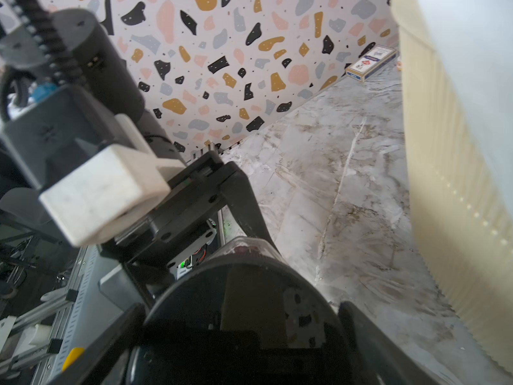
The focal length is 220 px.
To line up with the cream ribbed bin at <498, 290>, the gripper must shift right.
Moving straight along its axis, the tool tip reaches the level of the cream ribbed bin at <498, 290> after 0.036 metres.
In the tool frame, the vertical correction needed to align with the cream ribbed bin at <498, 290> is 0.027 metres down.
